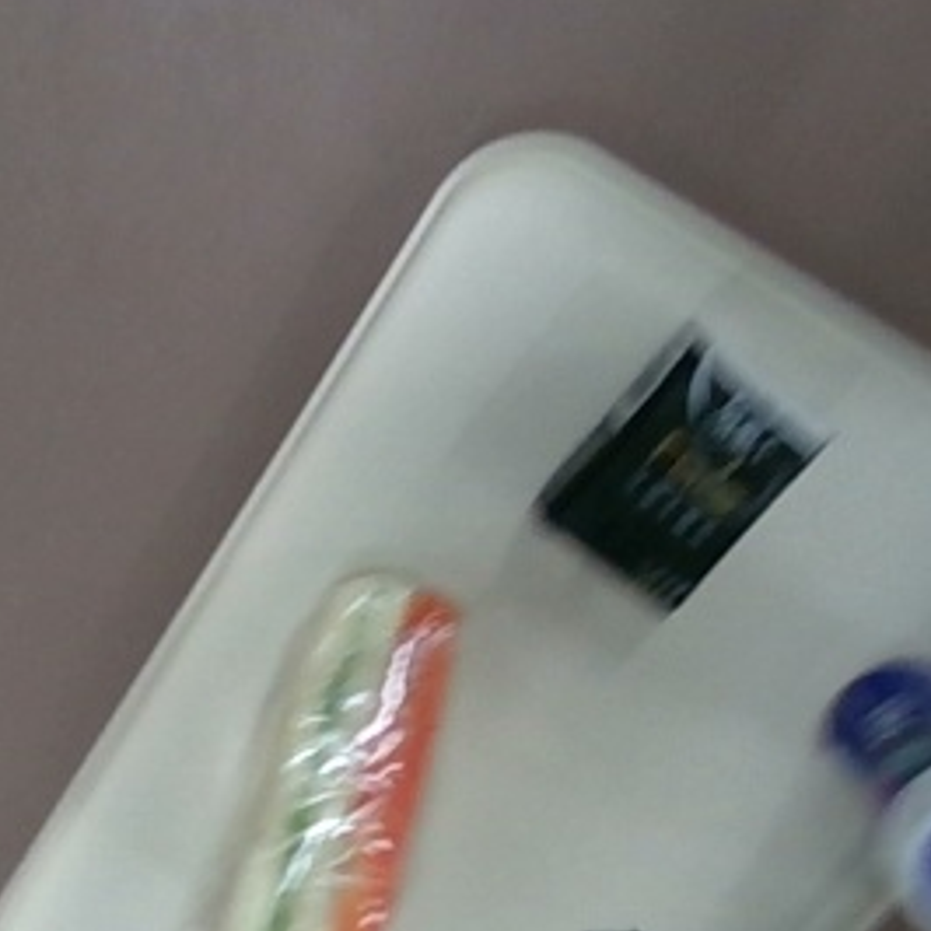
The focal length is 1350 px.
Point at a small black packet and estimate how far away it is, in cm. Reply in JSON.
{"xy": [691, 456], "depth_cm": 40.0}
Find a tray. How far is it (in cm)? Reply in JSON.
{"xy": [635, 782], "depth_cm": 46.4}
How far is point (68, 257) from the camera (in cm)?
42.5
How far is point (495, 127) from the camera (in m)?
0.405
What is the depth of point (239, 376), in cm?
43.3
